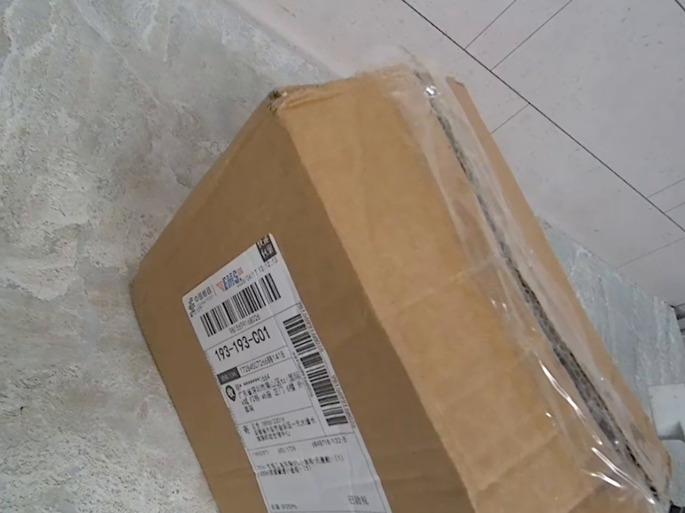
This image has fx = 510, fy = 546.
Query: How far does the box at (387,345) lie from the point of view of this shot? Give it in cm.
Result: 17.0
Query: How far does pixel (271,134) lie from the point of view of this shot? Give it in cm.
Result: 17.9
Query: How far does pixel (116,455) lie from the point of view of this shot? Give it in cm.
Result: 23.4
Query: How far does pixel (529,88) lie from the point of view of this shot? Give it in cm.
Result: 58.3
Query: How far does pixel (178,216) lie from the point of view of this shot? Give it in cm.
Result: 22.9
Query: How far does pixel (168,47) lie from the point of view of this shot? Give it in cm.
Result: 38.4
